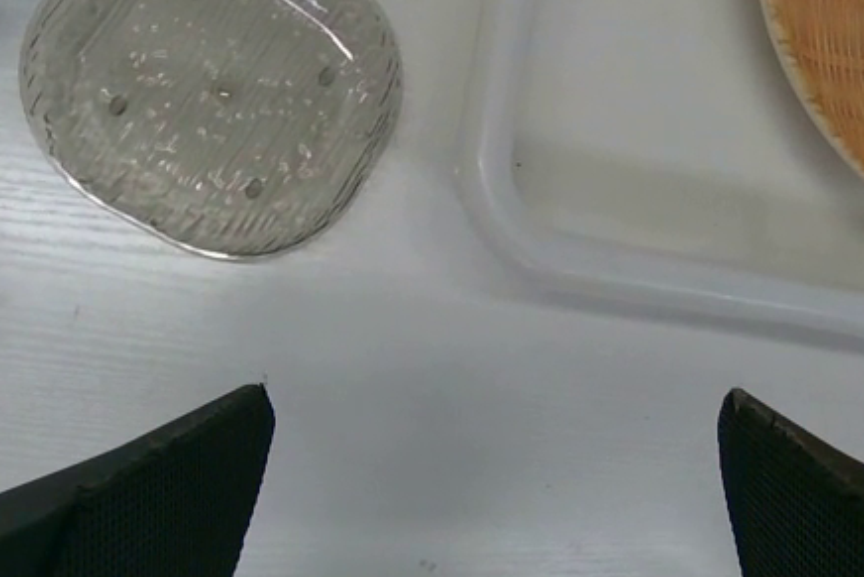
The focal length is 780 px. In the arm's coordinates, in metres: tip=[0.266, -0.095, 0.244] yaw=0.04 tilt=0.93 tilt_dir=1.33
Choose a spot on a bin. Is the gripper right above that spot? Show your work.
Bin: at (516, 205)
Going straight down, the gripper lands at: (341, 346)
Offset right in the image ≈ 0.043 m
Offset up in the image ≈ 0.052 m
Image right, in the arm's axes = (cos(yaw), sin(yaw)) = (cos(0.04), sin(0.04)) = (0.999, 0.040)
Image up, in the arm's axes = (-sin(yaw), cos(yaw)) = (-0.040, 0.999)
Move = offset right × image right + offset up × image up = 0.043 × (0.999, 0.040) + 0.052 × (-0.040, 0.999) = (0.041, 0.054) m
Target = tip + move = (0.266, -0.095) + (0.041, 0.054) = (0.307, -0.041) m
Distance to move = √(0.041² + 0.054²) = 0.068 m
Lined up (within 0.02 m)? 0.068 ≥ 0.02, so no
